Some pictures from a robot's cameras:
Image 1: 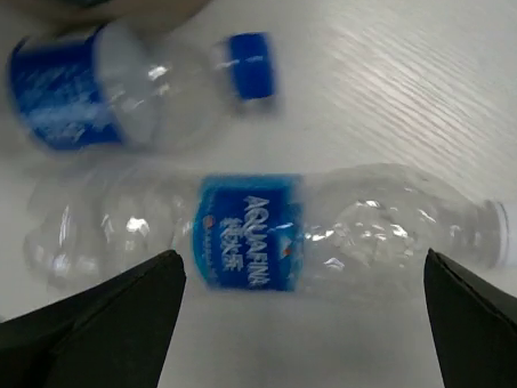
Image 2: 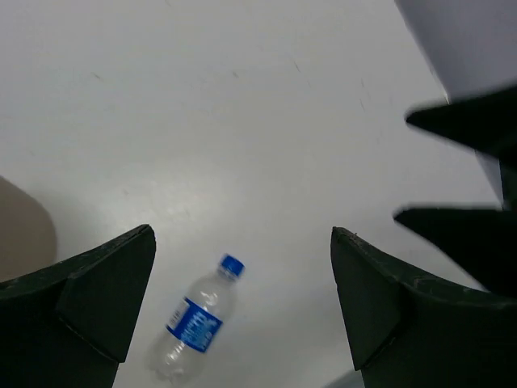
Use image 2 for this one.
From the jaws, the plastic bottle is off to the left as seen in the photo.
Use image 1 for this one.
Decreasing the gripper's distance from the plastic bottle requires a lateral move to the left.
